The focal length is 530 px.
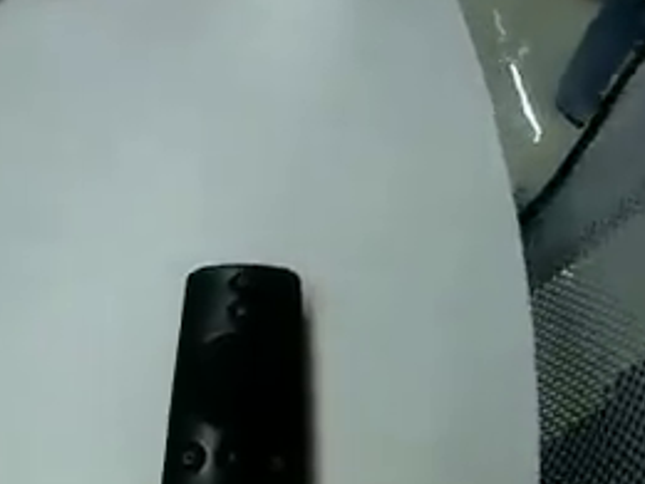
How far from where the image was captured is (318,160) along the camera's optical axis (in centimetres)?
23.5

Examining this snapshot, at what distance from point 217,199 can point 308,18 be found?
215 millimetres

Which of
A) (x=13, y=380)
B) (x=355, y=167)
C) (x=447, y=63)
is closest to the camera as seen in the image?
(x=13, y=380)

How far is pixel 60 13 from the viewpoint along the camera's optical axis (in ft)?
1.190

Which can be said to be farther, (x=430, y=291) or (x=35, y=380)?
(x=430, y=291)

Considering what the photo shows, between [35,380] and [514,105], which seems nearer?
[35,380]

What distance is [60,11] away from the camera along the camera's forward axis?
1.203 ft

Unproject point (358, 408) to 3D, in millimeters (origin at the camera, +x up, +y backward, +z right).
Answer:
(-49, -153, 11)

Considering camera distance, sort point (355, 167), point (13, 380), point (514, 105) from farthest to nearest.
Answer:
point (514, 105) → point (355, 167) → point (13, 380)

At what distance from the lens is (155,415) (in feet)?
0.463

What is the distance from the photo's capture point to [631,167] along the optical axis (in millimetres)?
182

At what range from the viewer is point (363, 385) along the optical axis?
0.158 metres

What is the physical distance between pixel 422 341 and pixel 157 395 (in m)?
0.088

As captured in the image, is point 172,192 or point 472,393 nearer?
point 472,393

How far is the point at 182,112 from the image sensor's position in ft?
0.832

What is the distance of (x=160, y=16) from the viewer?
0.351 meters

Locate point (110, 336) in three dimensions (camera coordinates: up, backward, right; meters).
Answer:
(-0.029, -0.158, -0.068)

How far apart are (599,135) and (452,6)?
0.294 meters

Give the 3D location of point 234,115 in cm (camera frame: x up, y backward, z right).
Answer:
(6.4, -25.5, -4.1)

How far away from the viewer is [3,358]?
0.484 ft

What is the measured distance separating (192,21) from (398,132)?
18.1cm

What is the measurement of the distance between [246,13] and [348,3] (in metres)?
0.087

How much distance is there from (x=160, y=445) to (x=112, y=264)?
74mm
